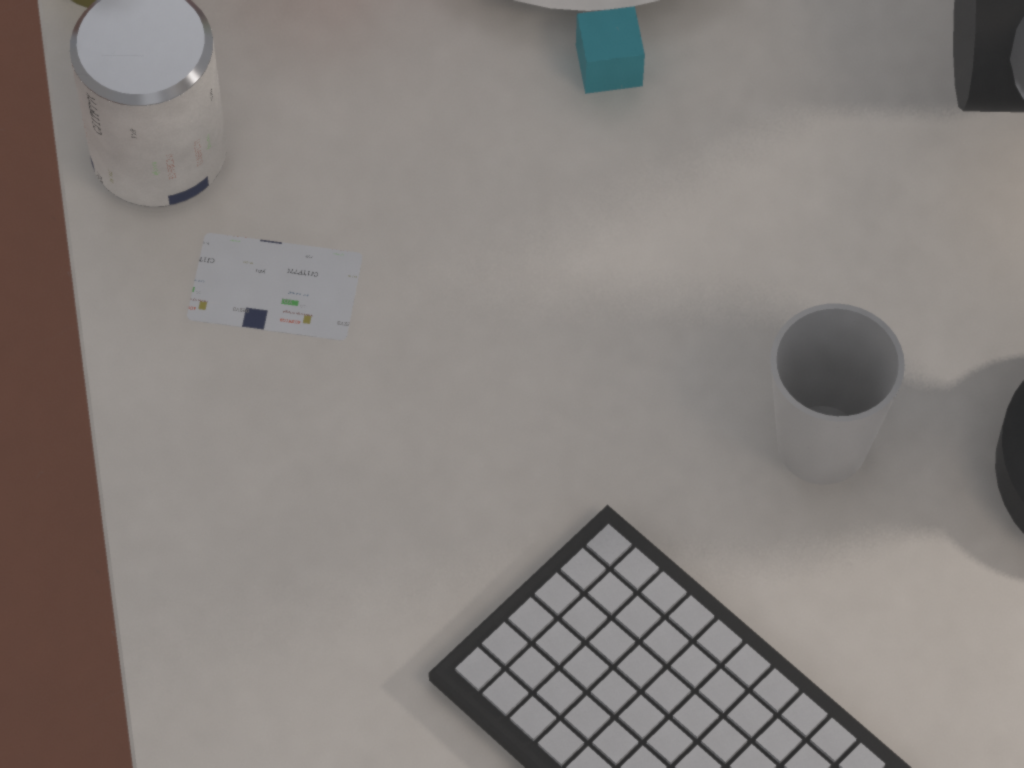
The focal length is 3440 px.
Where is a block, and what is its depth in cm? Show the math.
Position in the image: (610, 49)
Edge pixels: (605, 10), (615, 89)
Apparent size = √((615 − 605)² + (89 − 10)²) = 80 px
Physical size ≈ 4.3 cm
Distance = focal length × physical size ÷ apparent size = 3440 × 4.3 ÷ 80 = 184.9 cm
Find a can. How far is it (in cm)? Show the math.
Position in the image: (149, 98)
Edge pixels: (81, 110), (219, 91)
Apparent size = √((219 − 81)² + (110 − 91)²) = 139 px
Physical size ≈ 7.2 cm
Distance = focal length × physical size ÷ apparent size = 3440 × 7.2 ÷ 139 = 178.2 cm
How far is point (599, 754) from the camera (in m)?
1.692
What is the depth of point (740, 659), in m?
1.713
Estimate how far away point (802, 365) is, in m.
1.757
